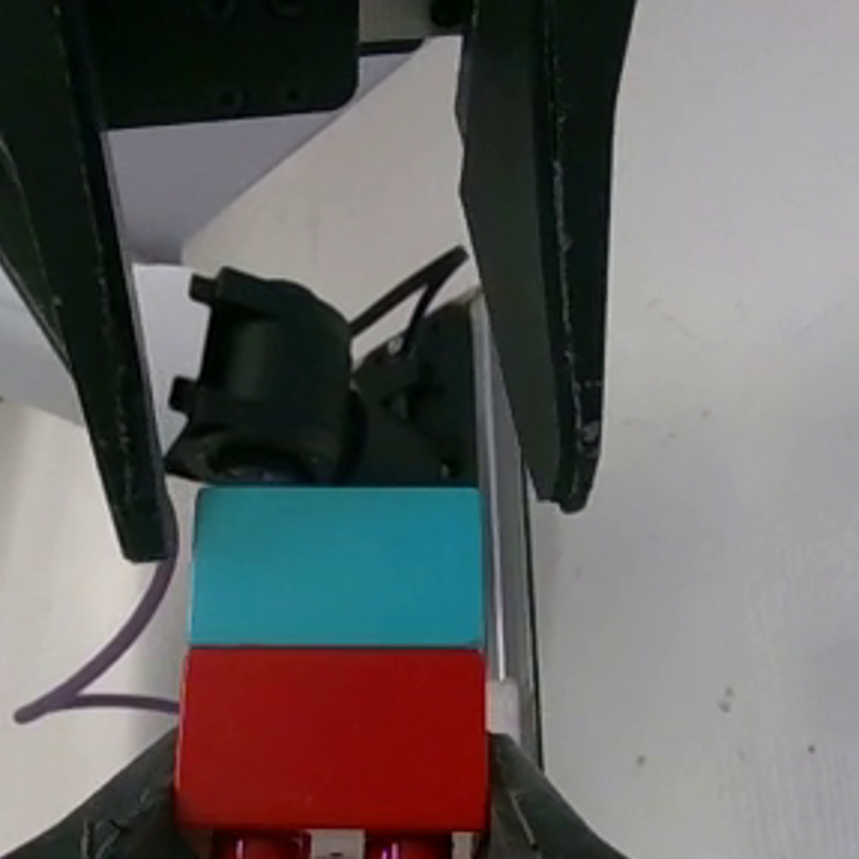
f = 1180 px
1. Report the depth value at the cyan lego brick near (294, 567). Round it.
Somewhere near 13 centimeters.
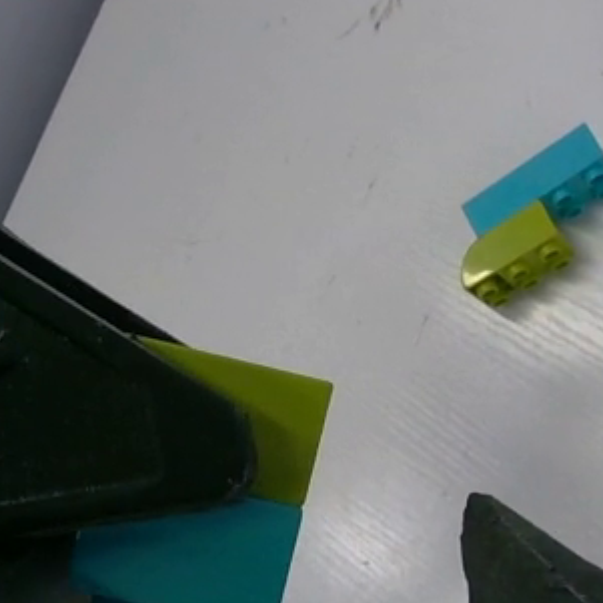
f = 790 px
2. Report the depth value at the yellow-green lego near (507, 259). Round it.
Somewhere near 35 centimeters.
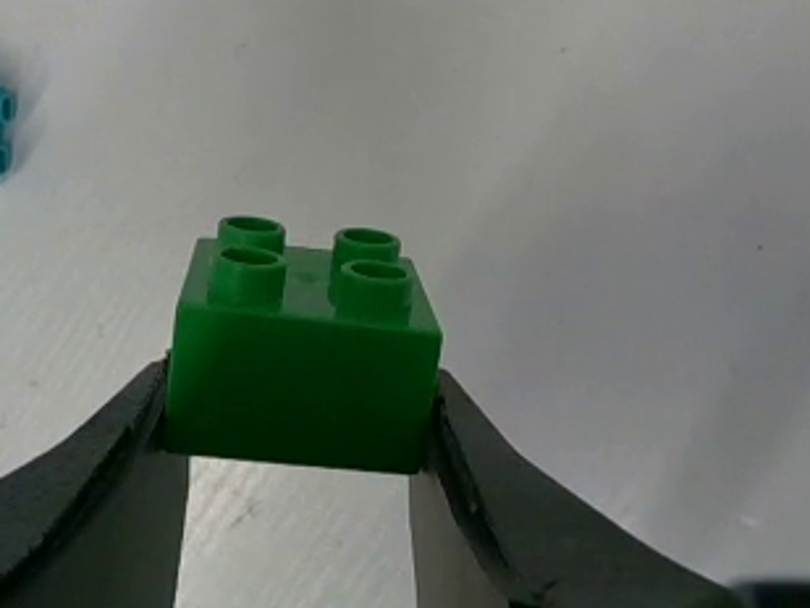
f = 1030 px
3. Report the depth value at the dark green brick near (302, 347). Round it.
Somewhere near 12 centimeters.
